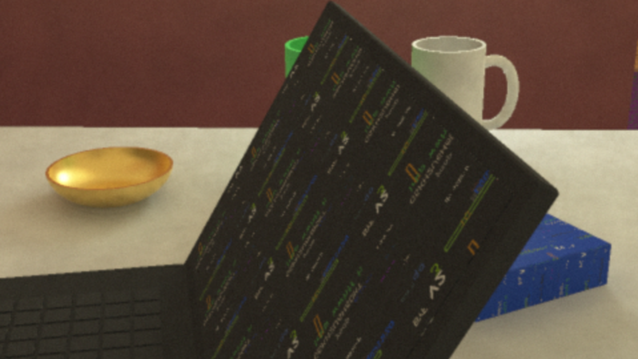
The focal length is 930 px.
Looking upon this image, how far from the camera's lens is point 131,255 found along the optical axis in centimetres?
69.4

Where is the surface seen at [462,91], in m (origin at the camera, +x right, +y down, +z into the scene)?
(0.128, -0.079, 0.851)

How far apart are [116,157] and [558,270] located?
16.40 inches

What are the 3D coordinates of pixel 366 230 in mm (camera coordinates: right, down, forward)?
(20, 22, 397)

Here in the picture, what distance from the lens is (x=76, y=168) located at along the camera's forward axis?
2.716ft

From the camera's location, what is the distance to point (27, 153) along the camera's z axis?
0.920 meters

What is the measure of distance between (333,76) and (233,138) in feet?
1.435

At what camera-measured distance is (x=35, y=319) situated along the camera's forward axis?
57.5 cm

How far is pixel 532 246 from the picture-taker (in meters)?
0.634

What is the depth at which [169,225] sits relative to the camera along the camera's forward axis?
2.452ft

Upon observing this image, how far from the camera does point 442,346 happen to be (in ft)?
1.023

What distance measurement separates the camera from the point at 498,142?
0.336m

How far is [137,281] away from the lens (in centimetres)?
62.8

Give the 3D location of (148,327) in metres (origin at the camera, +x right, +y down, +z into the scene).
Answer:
(-0.105, 0.092, 0.567)
